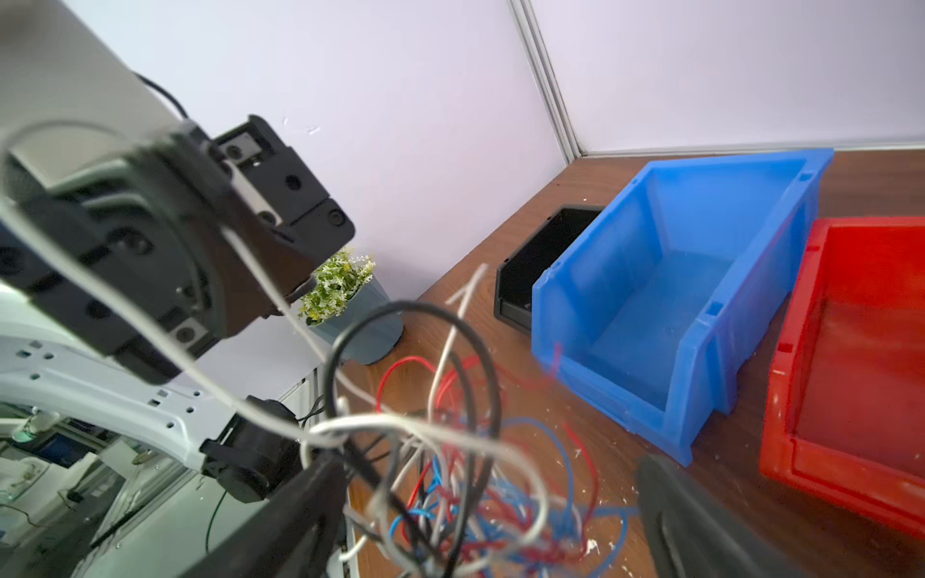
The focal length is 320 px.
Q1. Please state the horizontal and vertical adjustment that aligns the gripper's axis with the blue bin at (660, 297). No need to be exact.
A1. 21 centimetres right / 9 centimetres down.

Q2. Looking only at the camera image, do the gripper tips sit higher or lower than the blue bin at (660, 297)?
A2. Lower.

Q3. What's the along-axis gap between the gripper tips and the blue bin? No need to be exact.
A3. 28 centimetres.

